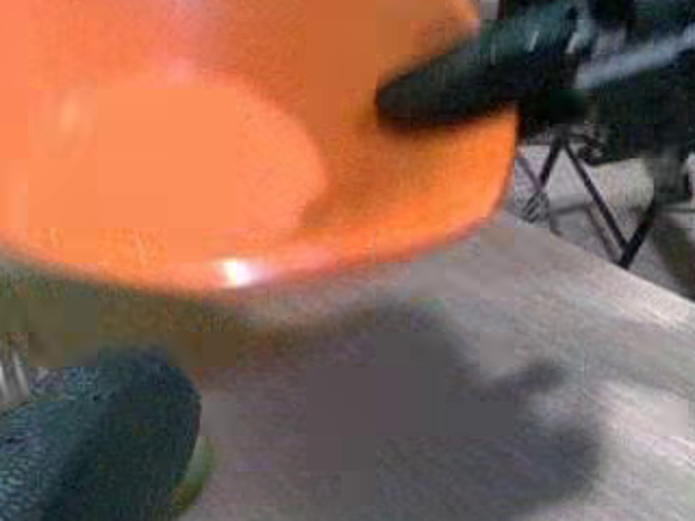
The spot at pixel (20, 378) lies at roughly 28.3 cm from the camera.
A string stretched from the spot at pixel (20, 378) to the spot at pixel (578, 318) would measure 19.0 cm.
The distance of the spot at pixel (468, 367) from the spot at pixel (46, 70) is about 17.2 cm.
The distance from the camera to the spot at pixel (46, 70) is 30.4 cm.
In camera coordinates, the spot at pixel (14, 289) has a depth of 32.6 cm.
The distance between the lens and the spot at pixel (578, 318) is 31.5 cm.
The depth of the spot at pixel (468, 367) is 29.4 cm.
